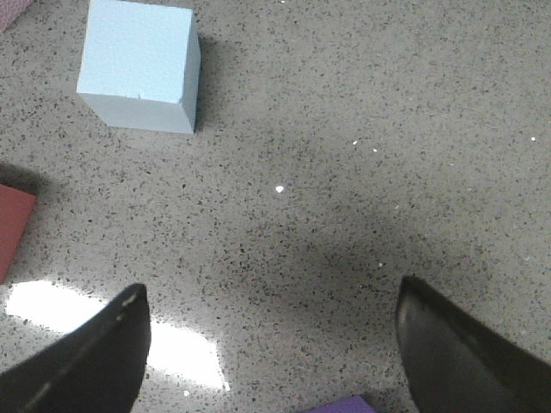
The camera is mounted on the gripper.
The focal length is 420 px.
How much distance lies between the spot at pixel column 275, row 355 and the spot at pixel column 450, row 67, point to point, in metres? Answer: 0.250 metres.
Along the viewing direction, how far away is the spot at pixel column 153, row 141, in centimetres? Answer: 30.0 centimetres.
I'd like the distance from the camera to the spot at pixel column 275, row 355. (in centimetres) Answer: 28.4 centimetres.
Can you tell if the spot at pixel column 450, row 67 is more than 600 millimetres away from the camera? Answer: No.
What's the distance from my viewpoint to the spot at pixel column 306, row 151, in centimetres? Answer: 30.9 centimetres.
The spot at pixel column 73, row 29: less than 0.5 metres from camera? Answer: Yes.
